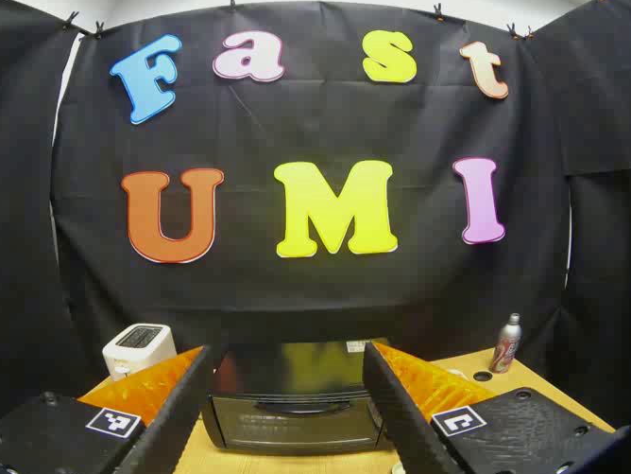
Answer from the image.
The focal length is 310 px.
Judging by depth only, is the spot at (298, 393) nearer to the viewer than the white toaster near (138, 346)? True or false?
True.
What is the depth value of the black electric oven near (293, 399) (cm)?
37 cm.
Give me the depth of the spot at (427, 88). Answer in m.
0.83 m.
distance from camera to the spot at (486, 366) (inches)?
25 in.
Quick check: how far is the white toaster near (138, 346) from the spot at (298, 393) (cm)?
39 cm.
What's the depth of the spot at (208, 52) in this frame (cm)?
76 cm.
